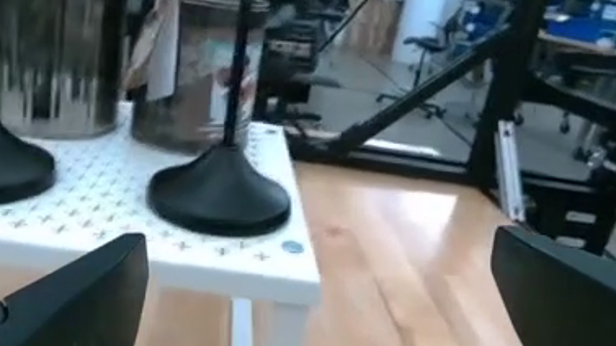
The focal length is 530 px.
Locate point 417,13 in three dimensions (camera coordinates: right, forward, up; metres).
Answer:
(0.844, 4.153, 1.243)

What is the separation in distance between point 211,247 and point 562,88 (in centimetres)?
75.6

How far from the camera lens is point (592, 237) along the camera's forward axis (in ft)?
2.922

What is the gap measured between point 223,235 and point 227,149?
0.042 m

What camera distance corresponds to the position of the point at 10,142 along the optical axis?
225 millimetres

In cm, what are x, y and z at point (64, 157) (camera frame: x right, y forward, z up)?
(-13.0, 27.3, 0.8)

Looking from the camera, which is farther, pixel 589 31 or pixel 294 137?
pixel 589 31

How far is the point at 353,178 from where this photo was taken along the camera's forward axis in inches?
30.01

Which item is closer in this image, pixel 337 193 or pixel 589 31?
pixel 337 193

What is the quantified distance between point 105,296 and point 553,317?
74 mm

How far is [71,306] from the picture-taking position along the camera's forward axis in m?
0.073

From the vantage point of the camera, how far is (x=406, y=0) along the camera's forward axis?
4.117m

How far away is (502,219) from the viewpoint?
0.727 m

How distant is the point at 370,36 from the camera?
13.964 feet

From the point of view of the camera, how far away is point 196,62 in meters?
0.286

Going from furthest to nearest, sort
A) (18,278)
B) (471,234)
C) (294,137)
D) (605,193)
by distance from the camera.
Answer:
(605,193), (294,137), (471,234), (18,278)

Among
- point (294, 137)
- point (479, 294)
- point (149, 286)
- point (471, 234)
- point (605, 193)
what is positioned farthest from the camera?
point (605, 193)

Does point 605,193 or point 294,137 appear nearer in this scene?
point 294,137

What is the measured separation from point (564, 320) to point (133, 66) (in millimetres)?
243

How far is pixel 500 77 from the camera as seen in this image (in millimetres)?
785

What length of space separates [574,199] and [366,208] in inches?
15.99

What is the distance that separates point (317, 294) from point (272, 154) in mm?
146

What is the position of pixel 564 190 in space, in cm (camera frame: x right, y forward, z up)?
(40.2, 86.6, -2.6)
